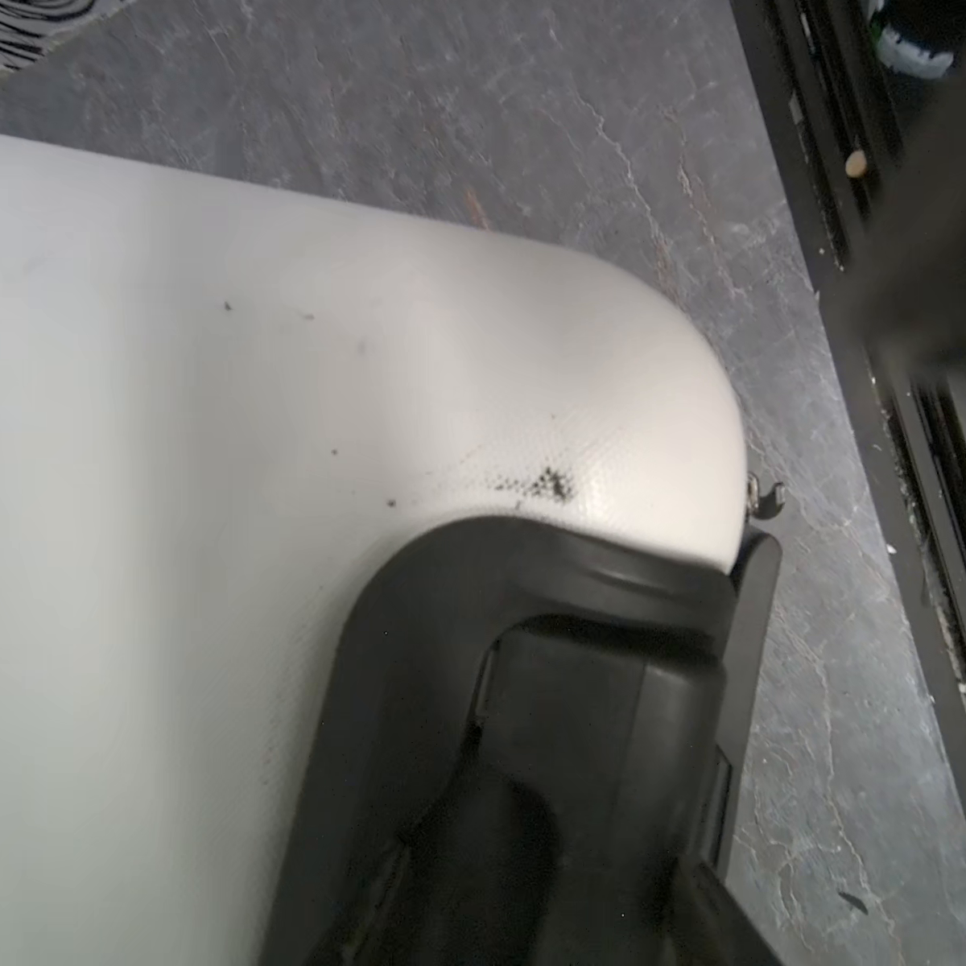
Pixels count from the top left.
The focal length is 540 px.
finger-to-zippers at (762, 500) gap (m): 0.210
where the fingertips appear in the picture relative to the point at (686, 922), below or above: above
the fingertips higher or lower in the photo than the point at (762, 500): lower
